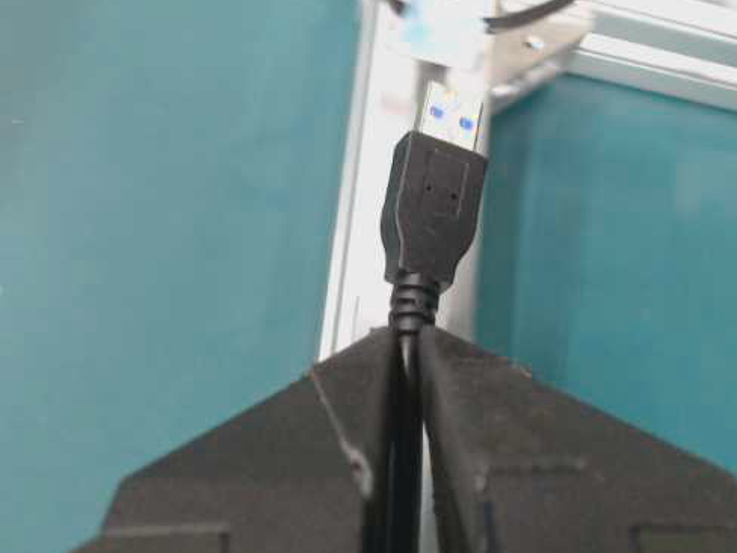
Q: The spot at pixel (529, 331) from the spot at pixel (159, 239), distance (millimetres)? A rough figure will do. Return JSON.
A: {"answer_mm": 93}
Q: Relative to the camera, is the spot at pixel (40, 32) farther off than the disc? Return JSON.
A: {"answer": null}
Q: Where along the depth axis is the plug, counting from the camera (millimetres)? A rough figure will do. Return JSON.
A: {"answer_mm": 163}
